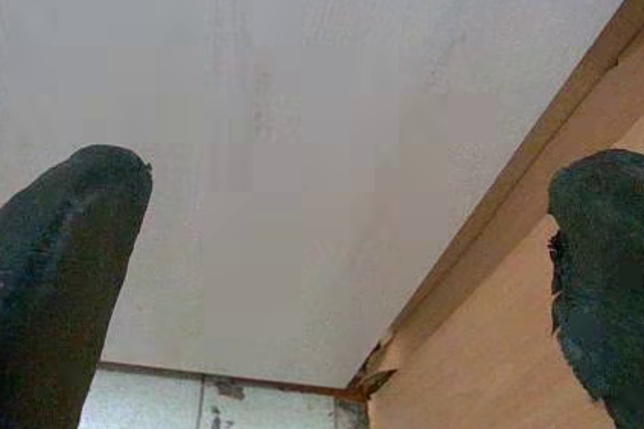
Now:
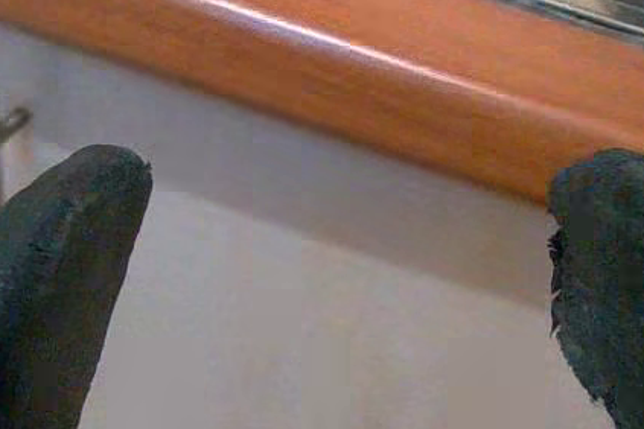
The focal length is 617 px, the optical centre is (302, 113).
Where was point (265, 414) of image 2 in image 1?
[203, 134]
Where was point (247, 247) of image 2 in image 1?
out of view
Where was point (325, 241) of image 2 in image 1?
out of view
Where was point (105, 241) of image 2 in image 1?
on the gripper
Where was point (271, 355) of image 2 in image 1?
[201, 69]
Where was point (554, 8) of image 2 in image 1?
out of view
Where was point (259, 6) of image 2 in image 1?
out of view
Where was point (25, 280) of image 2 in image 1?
on the gripper
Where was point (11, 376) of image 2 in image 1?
on the gripper
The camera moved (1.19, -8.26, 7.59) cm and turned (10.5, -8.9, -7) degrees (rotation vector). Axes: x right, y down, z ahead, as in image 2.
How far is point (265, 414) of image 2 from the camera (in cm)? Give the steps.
In image 1: (203, 134)
Lens distortion: small
Corrected for the turn = (203, 134) rotated by (-10.5, 8.9, 7) degrees = (290, 242)
Disparity in y = 242 - 414 = -172 px
Pixels from centre = 242 - 113 = 129 px
Depth = (focal length * move down - pixels from centre * move ahead) / disparity = (617 * (-8.26) - 129 * 7.59) / (-172) = (-5096.42 - 979.11) / (-172) = -6075.53 / (-172) = 35.3 cm
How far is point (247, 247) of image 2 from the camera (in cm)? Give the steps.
In image 1: out of view, so can't triangulate
Depth by eye ~ 26.5 cm
